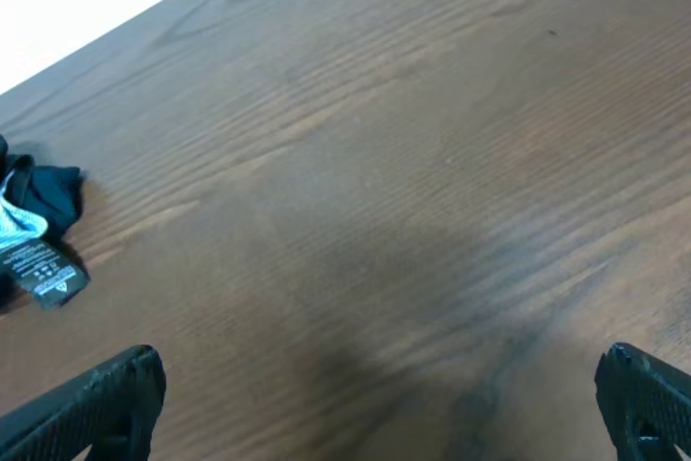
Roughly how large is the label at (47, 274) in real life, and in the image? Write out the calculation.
Physical size ≈ 4.9 cm
Opposite edges: (14, 246), (71, 295)
Size in pixels = √((71 − 14)² + (295 − 246)²) = 75 px
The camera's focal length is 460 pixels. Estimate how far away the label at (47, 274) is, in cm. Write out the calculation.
Distance = focal length × physical size ÷ size in pixels = 460 × 4.9 ÷ 75 = 30.1 cm
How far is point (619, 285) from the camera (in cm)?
19.7
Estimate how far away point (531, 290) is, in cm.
20.8
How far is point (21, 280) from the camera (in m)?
0.280
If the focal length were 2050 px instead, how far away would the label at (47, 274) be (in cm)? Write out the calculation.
Distance = focal length × physical size ÷ size in pixels = 2050 × 4.9 ÷ 75 = 133.9 cm
